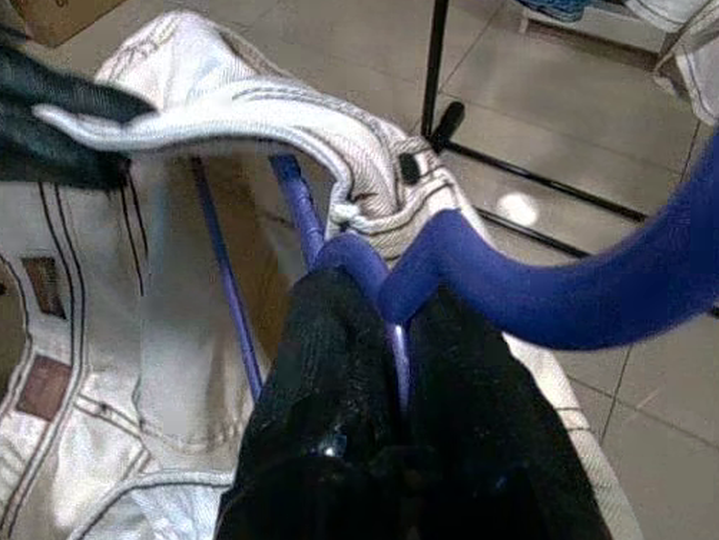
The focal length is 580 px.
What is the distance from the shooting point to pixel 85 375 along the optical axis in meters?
0.273

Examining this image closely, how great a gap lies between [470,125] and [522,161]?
132 mm

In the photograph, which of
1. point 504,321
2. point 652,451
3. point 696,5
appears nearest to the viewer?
point 504,321

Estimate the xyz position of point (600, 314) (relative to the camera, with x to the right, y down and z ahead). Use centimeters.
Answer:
(2.5, 0.5, 6.2)

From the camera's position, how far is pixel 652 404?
0.874 meters

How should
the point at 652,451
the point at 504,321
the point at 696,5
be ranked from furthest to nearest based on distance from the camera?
the point at 652,451
the point at 696,5
the point at 504,321

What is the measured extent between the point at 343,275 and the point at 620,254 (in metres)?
0.038

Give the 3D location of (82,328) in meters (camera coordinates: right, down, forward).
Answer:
(-0.131, 0.028, 0.269)

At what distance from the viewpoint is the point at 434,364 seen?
68 mm

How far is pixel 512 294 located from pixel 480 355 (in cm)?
1.0

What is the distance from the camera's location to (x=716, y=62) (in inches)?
24.57

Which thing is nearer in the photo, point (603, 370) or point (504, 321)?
point (504, 321)

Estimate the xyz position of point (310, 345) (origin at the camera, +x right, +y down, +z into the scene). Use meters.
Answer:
(-0.006, 0.009, 0.068)

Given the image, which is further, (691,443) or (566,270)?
(691,443)

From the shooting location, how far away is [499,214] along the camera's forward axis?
1043 millimetres

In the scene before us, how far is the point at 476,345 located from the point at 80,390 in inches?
10.09

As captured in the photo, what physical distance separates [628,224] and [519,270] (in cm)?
107.4

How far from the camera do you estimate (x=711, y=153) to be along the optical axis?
0.207ft

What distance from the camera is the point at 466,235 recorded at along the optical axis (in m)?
0.066

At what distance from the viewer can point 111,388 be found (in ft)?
0.887

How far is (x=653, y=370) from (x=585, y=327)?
37.45 inches

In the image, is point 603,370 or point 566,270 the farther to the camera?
point 603,370

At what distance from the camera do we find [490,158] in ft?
3.599
